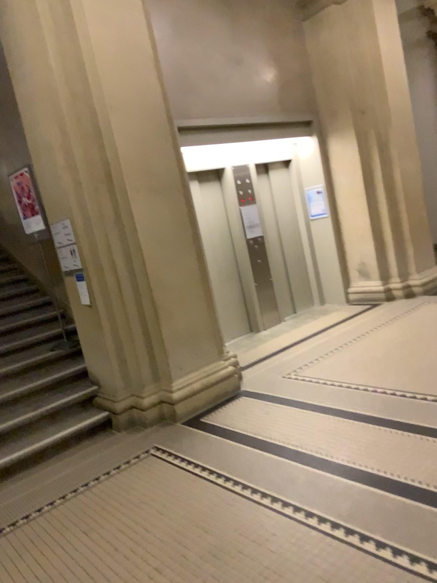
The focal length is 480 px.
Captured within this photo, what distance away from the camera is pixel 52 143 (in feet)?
12.7

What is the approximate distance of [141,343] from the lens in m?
4.05

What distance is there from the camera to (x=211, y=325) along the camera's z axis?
14.3ft

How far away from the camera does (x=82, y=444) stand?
3.85 meters

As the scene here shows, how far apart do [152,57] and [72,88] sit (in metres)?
0.72

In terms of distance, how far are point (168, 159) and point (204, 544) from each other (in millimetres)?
2926

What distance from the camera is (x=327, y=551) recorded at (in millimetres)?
2098

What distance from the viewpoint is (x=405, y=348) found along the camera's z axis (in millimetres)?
4418

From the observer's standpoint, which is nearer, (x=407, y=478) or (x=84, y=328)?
(x=407, y=478)

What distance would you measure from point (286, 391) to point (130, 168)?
2.25 m

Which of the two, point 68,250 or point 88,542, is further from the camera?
point 68,250

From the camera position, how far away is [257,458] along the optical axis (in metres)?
3.06

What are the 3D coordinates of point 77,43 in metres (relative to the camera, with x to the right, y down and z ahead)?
(-1.10, -1.91, 3.79)

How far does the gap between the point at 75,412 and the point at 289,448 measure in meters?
2.05

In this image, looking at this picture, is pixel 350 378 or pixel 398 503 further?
pixel 350 378

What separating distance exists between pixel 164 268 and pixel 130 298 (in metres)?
0.37

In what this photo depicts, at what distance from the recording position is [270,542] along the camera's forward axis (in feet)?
7.34

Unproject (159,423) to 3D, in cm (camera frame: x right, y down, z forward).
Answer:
(-48, 115, 398)

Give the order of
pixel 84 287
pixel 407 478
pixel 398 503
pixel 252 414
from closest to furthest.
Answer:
pixel 398 503 < pixel 407 478 < pixel 252 414 < pixel 84 287

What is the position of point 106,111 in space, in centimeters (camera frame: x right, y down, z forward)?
(-87, -137, 379)

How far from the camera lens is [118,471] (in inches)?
129

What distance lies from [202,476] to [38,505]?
3.47 feet

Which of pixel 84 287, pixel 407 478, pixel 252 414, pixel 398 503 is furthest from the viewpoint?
pixel 84 287
